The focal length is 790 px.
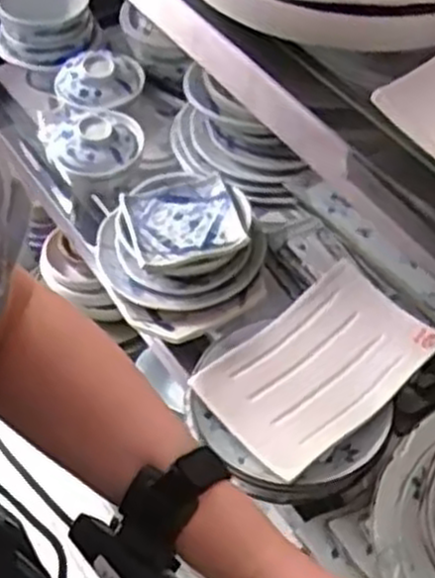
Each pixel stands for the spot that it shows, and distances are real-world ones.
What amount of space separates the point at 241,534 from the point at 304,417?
0.382m

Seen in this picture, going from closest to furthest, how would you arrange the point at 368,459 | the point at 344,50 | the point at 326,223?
the point at 344,50 < the point at 368,459 < the point at 326,223

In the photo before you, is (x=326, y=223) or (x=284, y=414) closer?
(x=284, y=414)

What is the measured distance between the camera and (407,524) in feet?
2.201

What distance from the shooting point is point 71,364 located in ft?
1.355

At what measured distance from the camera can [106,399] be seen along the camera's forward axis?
412 mm

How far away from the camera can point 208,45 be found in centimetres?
74.0

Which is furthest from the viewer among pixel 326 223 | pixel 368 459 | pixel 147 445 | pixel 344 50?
pixel 326 223

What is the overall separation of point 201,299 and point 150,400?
0.507 m

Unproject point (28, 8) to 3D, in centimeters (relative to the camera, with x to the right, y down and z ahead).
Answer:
(-28.5, -41.9, 122.2)

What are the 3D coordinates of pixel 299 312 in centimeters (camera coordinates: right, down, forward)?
(8.8, 2.6, 85.1)

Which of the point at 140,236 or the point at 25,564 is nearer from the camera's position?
the point at 25,564

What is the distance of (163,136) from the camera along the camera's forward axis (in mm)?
1724

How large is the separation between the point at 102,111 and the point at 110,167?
11.2 centimetres

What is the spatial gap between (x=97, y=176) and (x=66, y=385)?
66.6 cm

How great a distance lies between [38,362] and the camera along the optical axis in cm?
41.1

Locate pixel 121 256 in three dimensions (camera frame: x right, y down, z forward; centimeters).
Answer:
(-11.5, -3.8, 94.5)

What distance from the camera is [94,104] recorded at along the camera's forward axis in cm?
112.3

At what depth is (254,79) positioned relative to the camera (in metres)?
0.702

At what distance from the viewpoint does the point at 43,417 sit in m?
0.415

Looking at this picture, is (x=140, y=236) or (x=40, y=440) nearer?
(x=40, y=440)

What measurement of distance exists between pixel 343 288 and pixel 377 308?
0.143ft

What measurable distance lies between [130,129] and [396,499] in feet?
2.029
